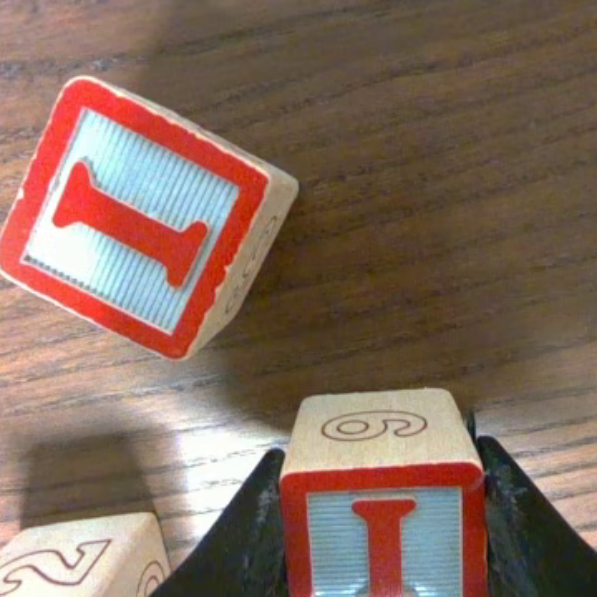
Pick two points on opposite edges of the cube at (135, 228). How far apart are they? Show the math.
Physical span ≈ 3.0 cm
Opposite edges: (90, 320), (188, 123)
Span in the image = √((188 - 90)² + (320 - 123)²) = 220 px
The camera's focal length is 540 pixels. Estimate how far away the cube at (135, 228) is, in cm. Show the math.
Distance from the camera = focal length × physical span / span in the image = 540 × 3.0 / 220 = 7.4 cm
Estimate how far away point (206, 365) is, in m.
0.11
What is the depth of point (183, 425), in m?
0.11
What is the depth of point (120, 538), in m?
0.10
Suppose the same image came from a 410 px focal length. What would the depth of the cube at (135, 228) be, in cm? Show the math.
Distance from the camera = focal length × physical span / span in the image = 410 × 3.0 / 220 = 5.6 cm
